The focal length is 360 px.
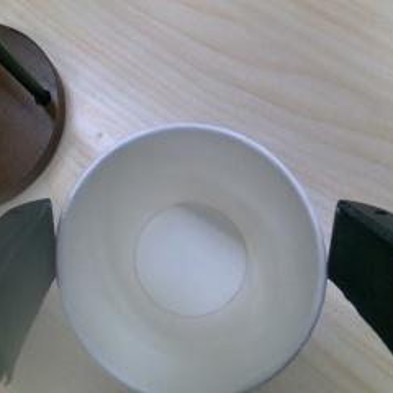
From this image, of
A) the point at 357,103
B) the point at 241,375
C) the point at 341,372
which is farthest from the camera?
the point at 357,103

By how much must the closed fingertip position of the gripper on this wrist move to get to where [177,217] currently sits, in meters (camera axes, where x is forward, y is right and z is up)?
(0.054, -0.006, -0.003)

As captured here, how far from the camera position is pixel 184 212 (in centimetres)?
16.8

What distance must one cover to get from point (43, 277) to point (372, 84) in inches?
7.12

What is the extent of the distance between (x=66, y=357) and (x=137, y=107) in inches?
5.12

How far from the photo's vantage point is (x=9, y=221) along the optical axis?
0.261 ft

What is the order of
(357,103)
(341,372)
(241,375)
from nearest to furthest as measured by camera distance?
(241,375), (341,372), (357,103)

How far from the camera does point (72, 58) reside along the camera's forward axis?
19.3cm

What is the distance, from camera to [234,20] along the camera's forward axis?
197mm

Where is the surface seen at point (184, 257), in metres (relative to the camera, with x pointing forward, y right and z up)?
(0.165, -0.006, -0.028)

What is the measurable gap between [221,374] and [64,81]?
16.6cm

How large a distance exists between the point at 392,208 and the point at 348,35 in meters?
0.093

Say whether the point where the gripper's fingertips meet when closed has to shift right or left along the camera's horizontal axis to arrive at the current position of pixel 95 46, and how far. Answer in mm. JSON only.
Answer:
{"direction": "left", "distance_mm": 54}

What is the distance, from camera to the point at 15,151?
17.1 centimetres

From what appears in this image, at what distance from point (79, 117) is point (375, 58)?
157 mm

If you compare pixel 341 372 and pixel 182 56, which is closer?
pixel 341 372

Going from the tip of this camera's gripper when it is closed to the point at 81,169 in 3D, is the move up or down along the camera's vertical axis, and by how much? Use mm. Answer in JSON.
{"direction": "up", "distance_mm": 21}

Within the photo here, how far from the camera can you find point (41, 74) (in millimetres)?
179

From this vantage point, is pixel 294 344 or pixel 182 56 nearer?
pixel 294 344

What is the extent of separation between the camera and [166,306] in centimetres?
16.1

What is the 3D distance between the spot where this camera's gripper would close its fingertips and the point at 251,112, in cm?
9.4

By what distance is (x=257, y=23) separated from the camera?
196 millimetres

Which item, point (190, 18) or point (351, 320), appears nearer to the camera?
point (351, 320)

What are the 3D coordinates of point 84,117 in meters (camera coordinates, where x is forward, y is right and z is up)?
(0.187, -0.061, 0.043)

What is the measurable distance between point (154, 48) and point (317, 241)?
0.485 feet

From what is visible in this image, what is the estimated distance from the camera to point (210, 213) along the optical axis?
0.543 ft

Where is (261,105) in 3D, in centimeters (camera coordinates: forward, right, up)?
(18.7, 3.3, 4.7)
